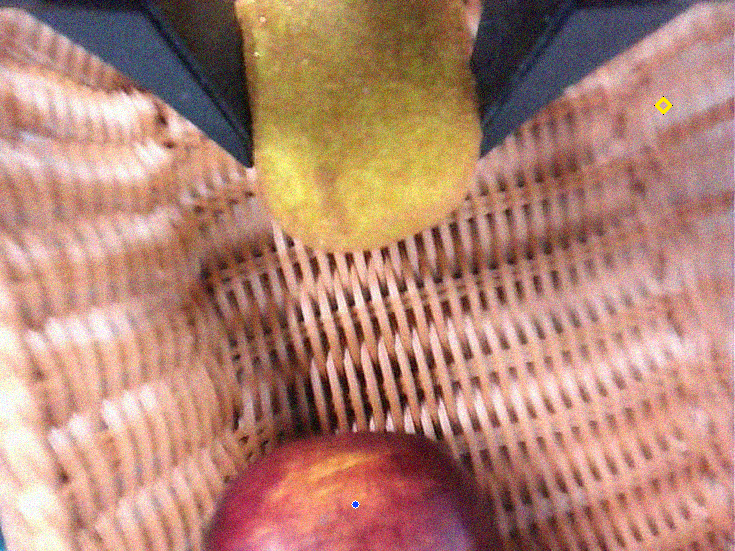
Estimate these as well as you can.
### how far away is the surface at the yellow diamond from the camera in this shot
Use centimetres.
14 cm

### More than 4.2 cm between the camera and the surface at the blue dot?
yes

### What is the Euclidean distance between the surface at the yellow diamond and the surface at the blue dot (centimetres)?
13 cm

